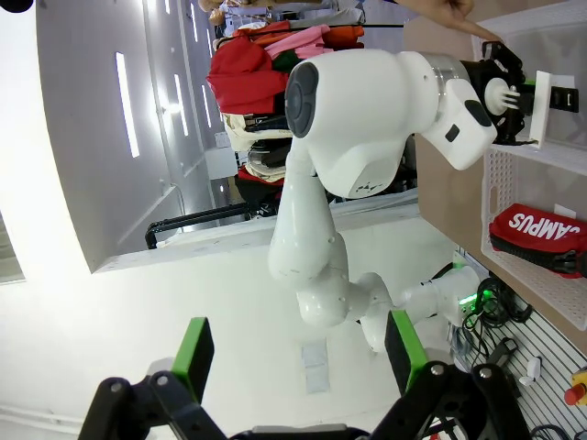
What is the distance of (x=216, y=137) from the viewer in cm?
604.1

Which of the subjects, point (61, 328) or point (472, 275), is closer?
point (472, 275)

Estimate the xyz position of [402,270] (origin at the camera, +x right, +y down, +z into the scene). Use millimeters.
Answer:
(716, 309, 2142)

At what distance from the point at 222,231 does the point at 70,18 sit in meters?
2.023

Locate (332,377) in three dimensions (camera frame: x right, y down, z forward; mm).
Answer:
(281, 1148, 2323)

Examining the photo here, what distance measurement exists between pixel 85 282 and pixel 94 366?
79.8 centimetres

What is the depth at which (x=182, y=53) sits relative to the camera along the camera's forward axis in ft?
16.698

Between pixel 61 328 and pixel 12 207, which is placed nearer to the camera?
pixel 12 207

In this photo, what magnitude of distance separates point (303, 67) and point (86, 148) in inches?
92.82

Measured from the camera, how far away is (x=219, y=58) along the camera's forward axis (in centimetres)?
167.3

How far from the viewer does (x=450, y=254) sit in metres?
2.163

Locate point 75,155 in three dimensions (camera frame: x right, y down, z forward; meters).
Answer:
(-1.480, -0.468, 1.876)

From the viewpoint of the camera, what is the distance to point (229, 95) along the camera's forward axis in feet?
5.686

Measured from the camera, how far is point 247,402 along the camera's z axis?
2.344 m

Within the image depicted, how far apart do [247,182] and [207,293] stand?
78.3 centimetres

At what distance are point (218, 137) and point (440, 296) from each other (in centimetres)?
577.2

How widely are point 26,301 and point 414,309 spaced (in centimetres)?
260.7

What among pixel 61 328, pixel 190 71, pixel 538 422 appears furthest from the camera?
pixel 190 71

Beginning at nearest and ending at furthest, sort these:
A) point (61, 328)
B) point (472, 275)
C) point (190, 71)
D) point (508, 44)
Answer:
point (508, 44), point (472, 275), point (61, 328), point (190, 71)

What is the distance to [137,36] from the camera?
3.128 m

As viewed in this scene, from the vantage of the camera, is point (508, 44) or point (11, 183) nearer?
point (508, 44)

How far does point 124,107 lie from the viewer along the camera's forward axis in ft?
9.066

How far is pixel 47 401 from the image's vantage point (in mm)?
2243
